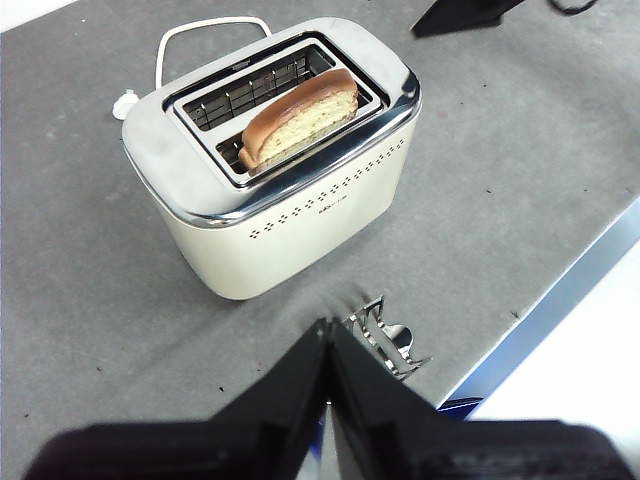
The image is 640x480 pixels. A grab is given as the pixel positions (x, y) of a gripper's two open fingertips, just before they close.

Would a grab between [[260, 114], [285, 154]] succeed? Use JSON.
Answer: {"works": true}

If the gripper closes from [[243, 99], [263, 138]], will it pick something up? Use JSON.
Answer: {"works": false, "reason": "finger_hits_object"}

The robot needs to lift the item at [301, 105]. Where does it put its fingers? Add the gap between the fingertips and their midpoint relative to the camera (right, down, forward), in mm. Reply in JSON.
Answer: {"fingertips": [[255, 112], [352, 131]], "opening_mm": 80, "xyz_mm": [-19, -96, 367]}

